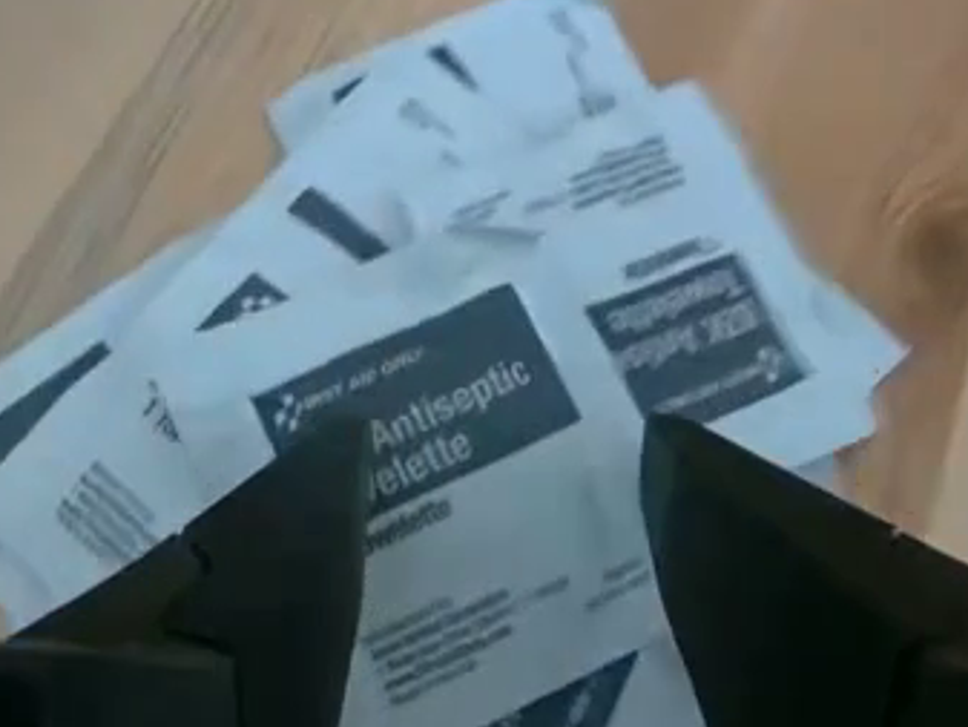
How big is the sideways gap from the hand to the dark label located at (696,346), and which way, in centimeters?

right 2.8 centimeters

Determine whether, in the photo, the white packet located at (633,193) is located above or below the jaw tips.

above

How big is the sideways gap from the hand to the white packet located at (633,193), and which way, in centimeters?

right 2.1 centimeters

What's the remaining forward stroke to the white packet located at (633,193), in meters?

0.040 meters

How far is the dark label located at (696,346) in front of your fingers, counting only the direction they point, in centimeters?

2.5 centimeters

